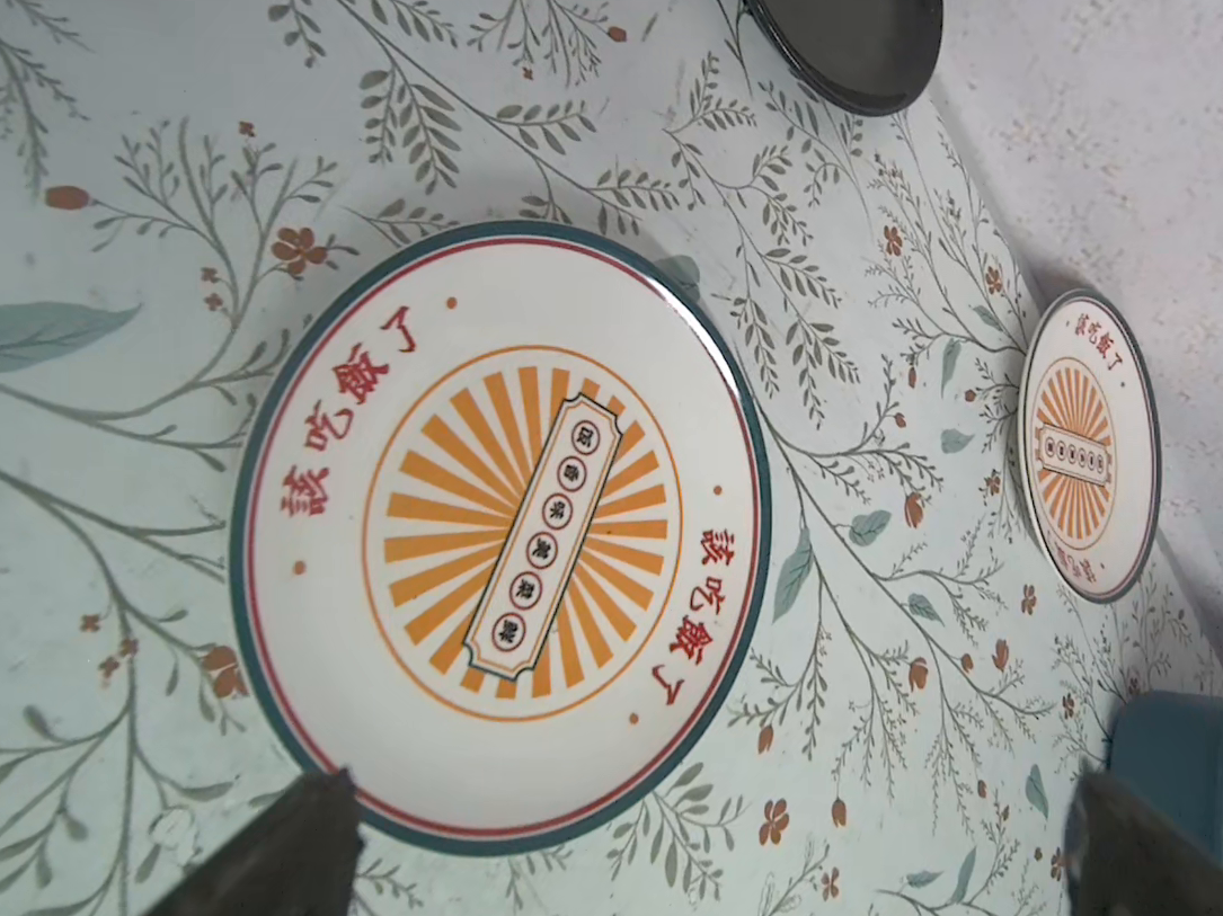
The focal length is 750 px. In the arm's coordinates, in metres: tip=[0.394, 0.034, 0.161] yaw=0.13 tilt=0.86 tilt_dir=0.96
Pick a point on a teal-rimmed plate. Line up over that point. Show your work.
Teal-rimmed plate: at (505, 504)
Going straight down, the gripper lands at: (366, 637)
Offset right in the picture ≈ 0.040 m
Offset up in the picture ≈ 0.035 m
Picture right, in the arm's axes = (cos(yaw), sin(yaw)) = (cos(0.13), sin(0.13)) = (0.992, 0.130)
Picture up, in the arm's axes = (-sin(yaw), cos(yaw)) = (-0.130, 0.992)
Move = offset right × picture right + offset up × picture up = 0.040 × (0.992, 0.130) + 0.035 × (-0.130, 0.992) = (0.035, 0.040) m
New position = tip + move = (0.394, 0.034) + (0.035, 0.040) = (0.429, 0.074) m
Length of the move = √(0.035² + 0.040²) = 0.053 m
Lined up to begin with (within 0.02 m)? 0.053 ≥ 0.02, so no
